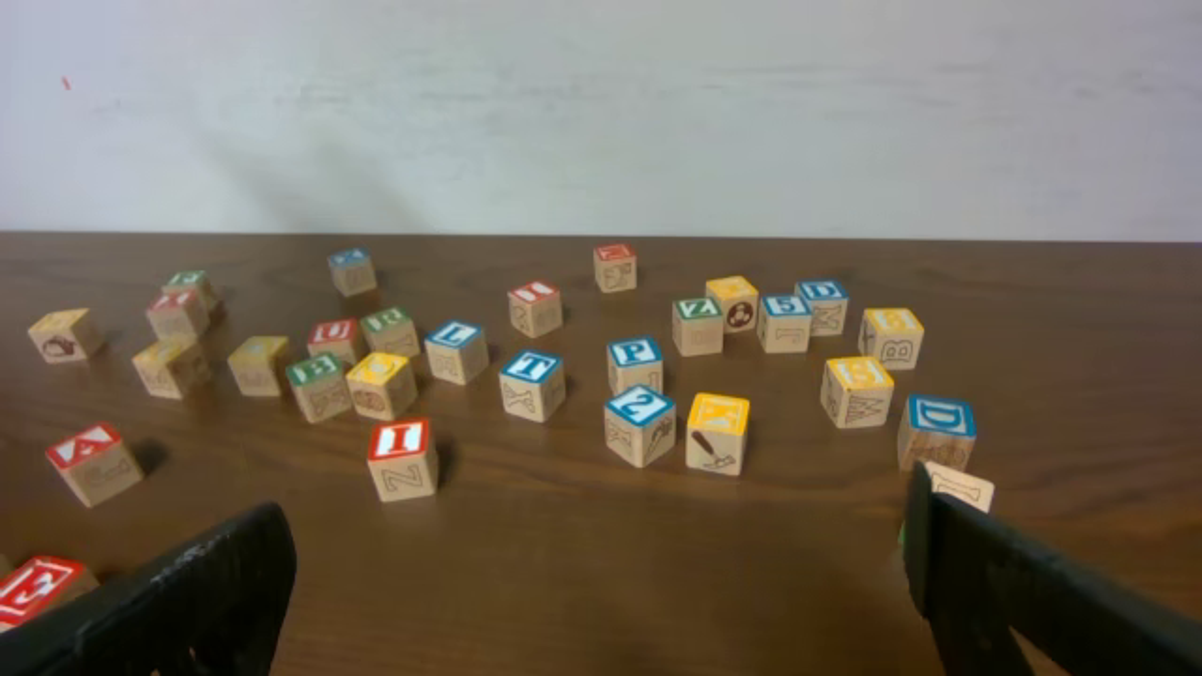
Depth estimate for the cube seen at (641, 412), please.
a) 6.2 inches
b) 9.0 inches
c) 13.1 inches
c) 13.1 inches
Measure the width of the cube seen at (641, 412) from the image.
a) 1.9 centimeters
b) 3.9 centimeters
b) 3.9 centimeters
